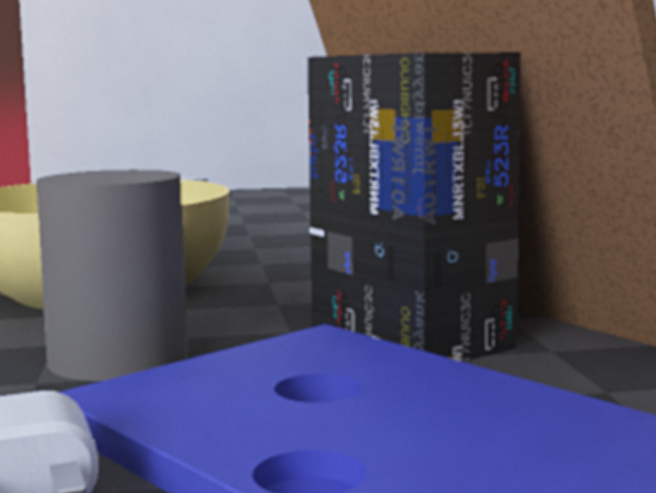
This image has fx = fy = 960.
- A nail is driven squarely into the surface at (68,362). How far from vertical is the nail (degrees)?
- 90 degrees
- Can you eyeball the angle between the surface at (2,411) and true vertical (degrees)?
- 90 degrees
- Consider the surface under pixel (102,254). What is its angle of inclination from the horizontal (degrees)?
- 90 degrees
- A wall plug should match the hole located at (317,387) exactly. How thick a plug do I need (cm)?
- 2.6 cm
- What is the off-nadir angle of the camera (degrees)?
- 79 degrees
